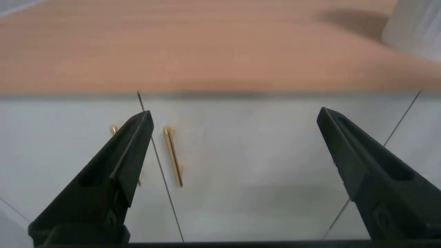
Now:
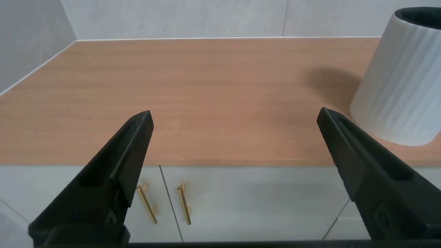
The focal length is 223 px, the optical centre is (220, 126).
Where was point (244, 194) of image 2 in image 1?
[250, 139]
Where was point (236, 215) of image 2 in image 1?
[238, 174]
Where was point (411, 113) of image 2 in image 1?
out of view
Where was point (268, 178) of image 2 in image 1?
[282, 111]
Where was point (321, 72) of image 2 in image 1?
[340, 13]
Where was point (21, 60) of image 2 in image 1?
out of view
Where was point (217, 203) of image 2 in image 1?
[215, 154]
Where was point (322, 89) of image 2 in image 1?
[345, 24]
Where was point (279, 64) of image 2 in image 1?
[290, 6]
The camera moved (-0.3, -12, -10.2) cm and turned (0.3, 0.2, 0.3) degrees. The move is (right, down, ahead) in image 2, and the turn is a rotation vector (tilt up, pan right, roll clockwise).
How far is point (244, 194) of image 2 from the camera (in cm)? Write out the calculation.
In image 1: (250, 139)
Lens distortion: small
With the camera's turn undone = (250, 139) rotated by (-0.3, -0.2, -0.3) degrees = (249, 140)
Parallax in y = 140 - 194 = -54 px
Pixels from centre = 140 - 126 = 14 px
Depth = (focal length · move down - pixels from centre · move ahead) / parallax = (223 · (-12) - 14 · (-10.2)) / (-54) = (-2676 - (-142.8)) / (-54) = -2533.2 / (-54) = 46.9 cm
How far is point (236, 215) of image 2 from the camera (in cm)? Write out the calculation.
In image 1: (238, 174)
Lens distortion: small
With the camera's turn undone = (238, 174) rotated by (-0.3, -0.2, -0.3) degrees = (237, 175)
Parallax in y = 175 - 215 = -40 px
Pixels from centre = 175 - 126 = 49 px
Depth = (focal length · move down - pixels from centre · move ahead) / parallax = (223 · (-12) - 49 · (-10.2)) / (-40) = (-2676 - (-499.8)) / (-40) = -2176.2 / (-40) = 54.4 cm
